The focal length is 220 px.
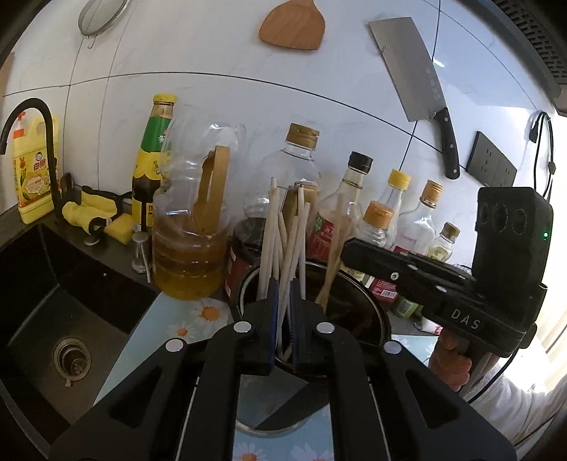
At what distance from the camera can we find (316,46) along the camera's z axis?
0.764 feet

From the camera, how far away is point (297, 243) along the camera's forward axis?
0.486 ft

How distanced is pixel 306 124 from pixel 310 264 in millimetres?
225

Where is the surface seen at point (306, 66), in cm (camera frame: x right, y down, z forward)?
(3.5, -24.4, 25.7)

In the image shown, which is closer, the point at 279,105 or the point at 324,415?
the point at 324,415

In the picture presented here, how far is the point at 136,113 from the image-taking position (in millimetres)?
299

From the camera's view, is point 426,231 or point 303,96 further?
point 426,231

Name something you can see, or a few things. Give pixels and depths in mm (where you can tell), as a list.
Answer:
- tan chopstick (335, 245)
- black sink (43, 284)
- dark round holder (376, 312): 142 mm
- cleaver (418, 82): 233 mm
- faucet (49, 142)

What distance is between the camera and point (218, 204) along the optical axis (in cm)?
23.7

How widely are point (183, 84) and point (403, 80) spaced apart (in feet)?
1.163

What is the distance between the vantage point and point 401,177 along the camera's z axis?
0.866 ft

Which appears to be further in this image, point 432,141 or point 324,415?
point 432,141

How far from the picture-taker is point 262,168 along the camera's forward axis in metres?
0.235

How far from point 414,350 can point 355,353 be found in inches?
14.16

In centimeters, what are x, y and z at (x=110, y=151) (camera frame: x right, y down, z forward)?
(-36.6, -16.9, 33.4)

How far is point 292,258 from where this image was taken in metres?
0.145

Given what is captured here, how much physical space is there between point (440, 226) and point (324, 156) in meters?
0.267

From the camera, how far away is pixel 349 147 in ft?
1.010
